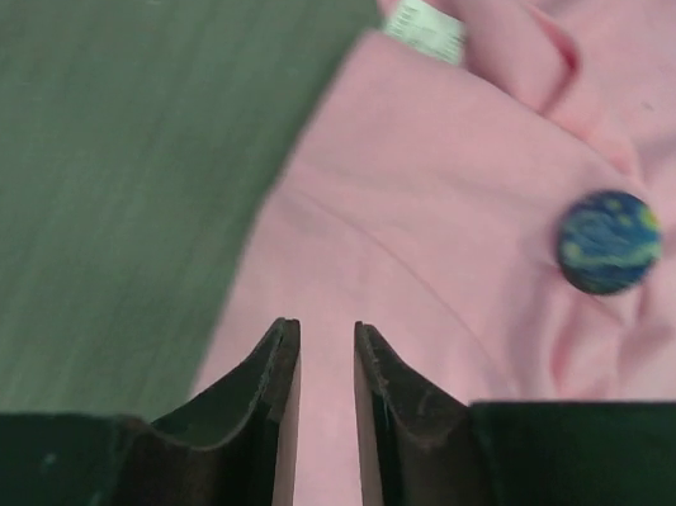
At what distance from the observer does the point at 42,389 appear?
25.9cm

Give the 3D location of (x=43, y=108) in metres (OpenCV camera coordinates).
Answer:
(-0.143, -0.070, 0.242)

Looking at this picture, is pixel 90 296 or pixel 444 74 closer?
pixel 444 74

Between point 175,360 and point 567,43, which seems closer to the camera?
point 567,43

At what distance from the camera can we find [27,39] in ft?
0.782

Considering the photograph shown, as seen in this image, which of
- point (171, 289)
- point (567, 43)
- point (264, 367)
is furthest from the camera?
point (171, 289)

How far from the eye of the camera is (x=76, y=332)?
255mm

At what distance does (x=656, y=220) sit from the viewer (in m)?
0.212

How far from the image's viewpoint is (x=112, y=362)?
0.840 ft

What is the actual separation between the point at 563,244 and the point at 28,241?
26.2 centimetres

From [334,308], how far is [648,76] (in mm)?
181

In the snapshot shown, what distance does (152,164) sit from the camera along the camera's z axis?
24.4cm

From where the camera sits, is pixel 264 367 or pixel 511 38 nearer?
pixel 264 367

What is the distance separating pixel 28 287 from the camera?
252 mm

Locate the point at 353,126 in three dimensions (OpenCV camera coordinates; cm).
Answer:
(0.7, -5.9, 23.3)

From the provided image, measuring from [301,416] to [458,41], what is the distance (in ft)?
0.647

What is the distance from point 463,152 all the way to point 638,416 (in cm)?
21.2

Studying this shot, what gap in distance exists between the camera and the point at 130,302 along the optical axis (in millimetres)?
252

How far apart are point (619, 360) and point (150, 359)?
23.7 centimetres

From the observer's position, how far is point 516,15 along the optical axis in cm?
22.5

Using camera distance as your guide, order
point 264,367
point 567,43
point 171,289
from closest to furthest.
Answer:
point 264,367
point 567,43
point 171,289

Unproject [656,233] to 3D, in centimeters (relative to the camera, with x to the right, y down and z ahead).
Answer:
(13.6, -0.8, 21.1)

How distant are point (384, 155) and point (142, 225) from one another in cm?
12.4
